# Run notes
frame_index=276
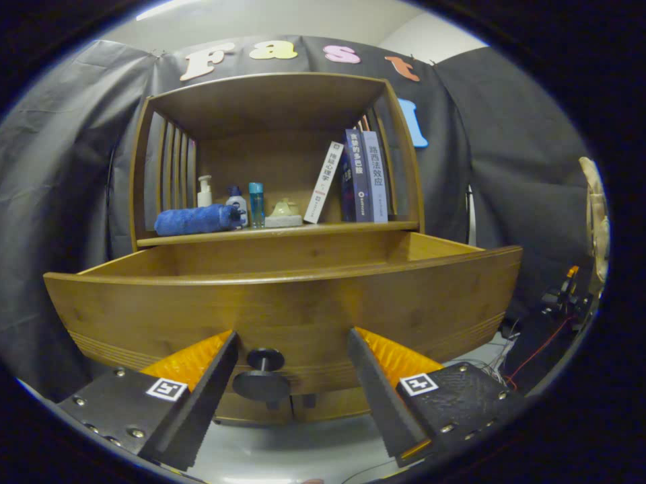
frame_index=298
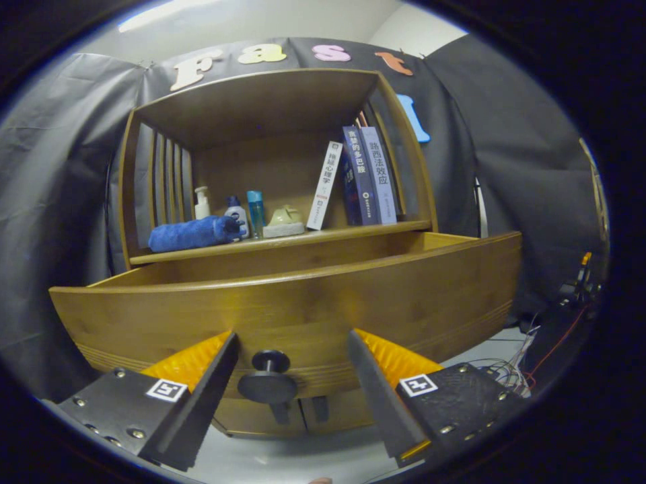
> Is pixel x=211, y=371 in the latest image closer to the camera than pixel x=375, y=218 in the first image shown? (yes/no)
Yes.
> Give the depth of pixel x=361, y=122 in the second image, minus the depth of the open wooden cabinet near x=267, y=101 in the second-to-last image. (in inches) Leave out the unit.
3.5
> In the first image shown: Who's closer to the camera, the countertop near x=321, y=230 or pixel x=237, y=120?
countertop near x=321, y=230
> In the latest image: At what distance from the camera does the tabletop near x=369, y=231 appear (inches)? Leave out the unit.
13.2
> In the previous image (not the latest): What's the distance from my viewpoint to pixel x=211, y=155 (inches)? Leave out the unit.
25.0
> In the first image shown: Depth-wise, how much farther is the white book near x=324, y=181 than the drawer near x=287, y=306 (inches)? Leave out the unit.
15.9
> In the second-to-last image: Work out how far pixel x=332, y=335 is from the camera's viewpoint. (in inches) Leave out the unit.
5.7
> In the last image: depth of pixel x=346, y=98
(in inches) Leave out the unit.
17.6
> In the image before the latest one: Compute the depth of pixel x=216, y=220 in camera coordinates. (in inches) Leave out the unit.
15.4
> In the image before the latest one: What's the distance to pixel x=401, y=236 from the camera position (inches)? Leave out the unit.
16.5
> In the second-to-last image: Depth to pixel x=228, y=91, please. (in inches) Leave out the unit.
13.8
